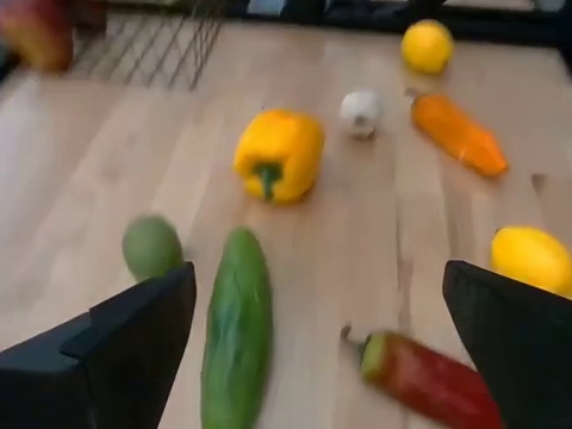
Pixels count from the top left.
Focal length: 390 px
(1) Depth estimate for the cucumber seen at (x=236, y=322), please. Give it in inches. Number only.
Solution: 10.3
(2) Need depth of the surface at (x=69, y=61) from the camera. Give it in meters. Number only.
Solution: 0.497
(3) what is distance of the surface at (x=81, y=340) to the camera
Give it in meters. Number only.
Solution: 0.064
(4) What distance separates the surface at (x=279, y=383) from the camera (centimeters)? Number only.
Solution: 27.6
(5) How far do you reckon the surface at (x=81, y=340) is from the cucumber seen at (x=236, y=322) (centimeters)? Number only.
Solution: 20.5
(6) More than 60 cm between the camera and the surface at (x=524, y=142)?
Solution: No
